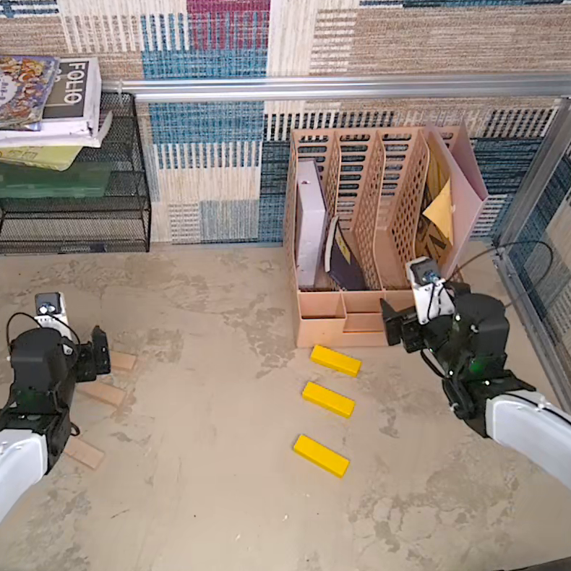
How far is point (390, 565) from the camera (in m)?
0.819
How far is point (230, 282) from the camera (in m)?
1.168
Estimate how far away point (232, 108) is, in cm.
101.3
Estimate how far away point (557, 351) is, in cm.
109.7
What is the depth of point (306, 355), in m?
1.044
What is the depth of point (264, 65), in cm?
94.7
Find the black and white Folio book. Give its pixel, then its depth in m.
(73, 116), 0.814 m
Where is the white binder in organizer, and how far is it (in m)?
(311, 204), 1.007 m
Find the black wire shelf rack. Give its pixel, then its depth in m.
(119, 220), 1.212 m
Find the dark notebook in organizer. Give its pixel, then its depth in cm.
(347, 267), 109.9 cm
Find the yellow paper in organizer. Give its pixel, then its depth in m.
(439, 210), 0.923 m
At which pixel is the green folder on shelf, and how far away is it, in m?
(79, 181), 1.020 m
